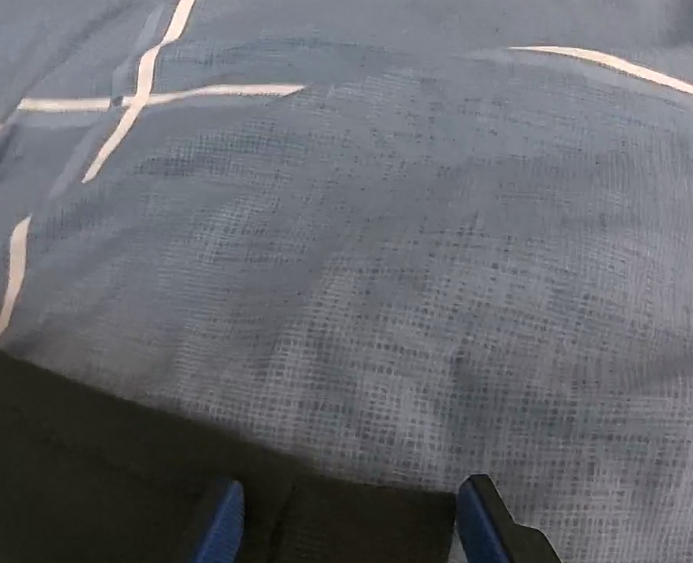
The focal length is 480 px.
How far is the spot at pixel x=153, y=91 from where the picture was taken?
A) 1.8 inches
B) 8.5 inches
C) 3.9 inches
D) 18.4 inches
B
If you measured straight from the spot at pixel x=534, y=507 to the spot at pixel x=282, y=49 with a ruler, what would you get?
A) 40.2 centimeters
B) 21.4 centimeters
B
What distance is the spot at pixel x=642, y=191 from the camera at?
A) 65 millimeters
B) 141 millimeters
B
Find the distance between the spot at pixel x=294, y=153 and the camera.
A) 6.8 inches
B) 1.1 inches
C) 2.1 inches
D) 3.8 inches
A
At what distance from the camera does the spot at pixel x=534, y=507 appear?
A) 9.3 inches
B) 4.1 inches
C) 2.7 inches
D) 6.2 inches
B
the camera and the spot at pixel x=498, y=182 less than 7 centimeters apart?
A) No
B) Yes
A
